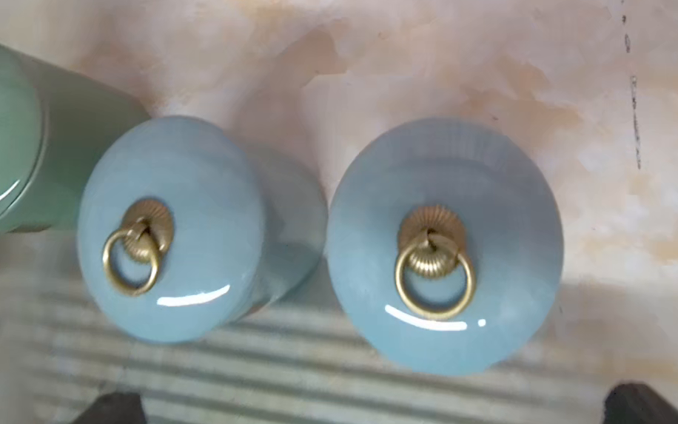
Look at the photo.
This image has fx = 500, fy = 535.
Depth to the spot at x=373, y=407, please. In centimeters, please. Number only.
26
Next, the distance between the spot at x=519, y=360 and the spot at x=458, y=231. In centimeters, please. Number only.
11
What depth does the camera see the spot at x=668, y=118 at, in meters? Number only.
0.23
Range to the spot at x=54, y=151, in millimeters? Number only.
231
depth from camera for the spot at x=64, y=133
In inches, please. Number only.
9
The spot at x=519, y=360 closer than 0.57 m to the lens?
yes
